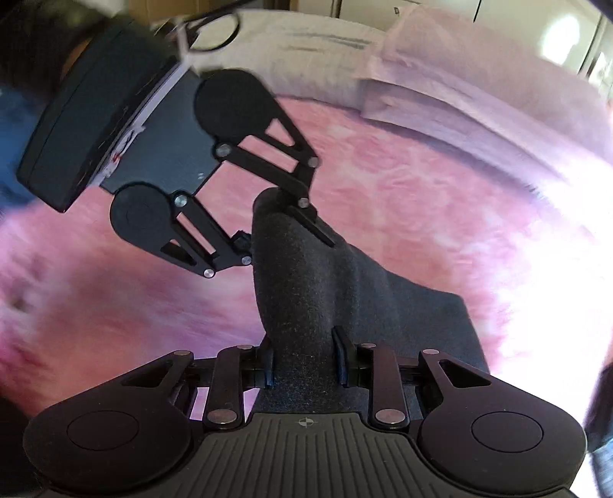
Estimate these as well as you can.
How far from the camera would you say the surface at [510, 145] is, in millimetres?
roughly 466 millimetres
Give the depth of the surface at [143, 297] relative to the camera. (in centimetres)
roughly 39.5 centimetres
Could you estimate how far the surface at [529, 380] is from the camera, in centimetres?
roughly 39.1 centimetres
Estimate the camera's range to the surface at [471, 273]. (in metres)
roughly 0.466 metres
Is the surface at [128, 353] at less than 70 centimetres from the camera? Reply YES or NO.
YES
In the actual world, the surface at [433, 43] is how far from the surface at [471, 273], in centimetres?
roughly 50.6 centimetres
